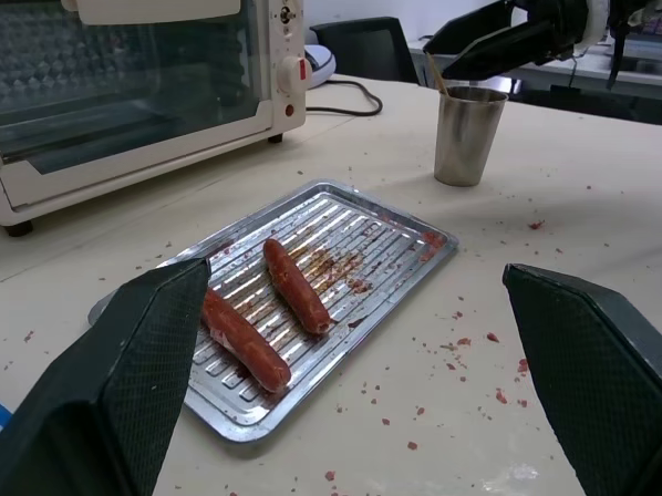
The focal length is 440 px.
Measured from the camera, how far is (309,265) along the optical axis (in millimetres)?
308

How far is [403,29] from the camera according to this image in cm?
115.5

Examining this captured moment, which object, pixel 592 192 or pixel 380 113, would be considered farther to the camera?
pixel 380 113

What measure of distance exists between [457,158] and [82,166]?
336 millimetres

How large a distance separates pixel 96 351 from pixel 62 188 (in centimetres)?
33.7

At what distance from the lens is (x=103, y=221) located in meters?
0.36

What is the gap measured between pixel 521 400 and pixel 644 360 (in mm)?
181

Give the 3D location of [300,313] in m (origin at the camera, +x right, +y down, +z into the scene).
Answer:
(-0.019, 0.040, 0.259)

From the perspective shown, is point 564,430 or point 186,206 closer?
point 564,430

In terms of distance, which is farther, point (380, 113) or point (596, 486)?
point (380, 113)

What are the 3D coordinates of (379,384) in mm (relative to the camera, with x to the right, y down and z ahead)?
(25, 73, 228)

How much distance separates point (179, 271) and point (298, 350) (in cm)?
16.6

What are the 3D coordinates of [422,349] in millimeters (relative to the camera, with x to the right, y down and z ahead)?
(52, 59, 249)

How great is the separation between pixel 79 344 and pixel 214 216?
314 millimetres

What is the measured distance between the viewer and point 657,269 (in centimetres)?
32.3

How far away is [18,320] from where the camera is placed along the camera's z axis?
0.26 m

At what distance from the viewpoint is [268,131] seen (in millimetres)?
478

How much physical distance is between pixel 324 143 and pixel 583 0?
0.969ft

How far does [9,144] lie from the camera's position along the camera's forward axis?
1.001 ft

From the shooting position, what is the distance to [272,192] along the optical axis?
408 mm

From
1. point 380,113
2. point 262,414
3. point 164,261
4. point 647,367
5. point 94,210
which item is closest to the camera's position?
point 647,367

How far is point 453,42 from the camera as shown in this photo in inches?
15.32

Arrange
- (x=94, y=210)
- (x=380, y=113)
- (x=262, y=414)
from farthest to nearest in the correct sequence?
(x=380, y=113) > (x=94, y=210) > (x=262, y=414)
